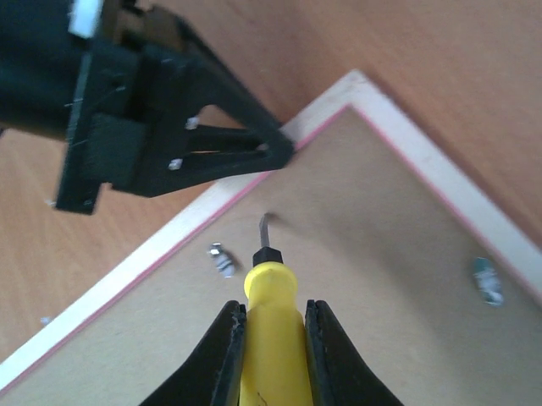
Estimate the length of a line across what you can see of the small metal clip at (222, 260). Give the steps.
Actual span ≈ 2.1 cm
Edges: (213, 244), (231, 276)
Span in the image = √((231 − 213)² + (276 − 244)²) = 37 px
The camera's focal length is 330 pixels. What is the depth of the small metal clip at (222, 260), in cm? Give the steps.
Distance = focal length × actual span ÷ span in the image = 330 × 2.1 ÷ 37 = 18.7 cm
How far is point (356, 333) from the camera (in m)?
0.17
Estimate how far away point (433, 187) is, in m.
0.17
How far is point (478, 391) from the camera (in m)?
0.16
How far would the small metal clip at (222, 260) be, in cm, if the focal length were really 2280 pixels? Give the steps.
Distance = focal length × actual span ÷ span in the image = 2280 × 2.1 ÷ 37 = 129.4 cm
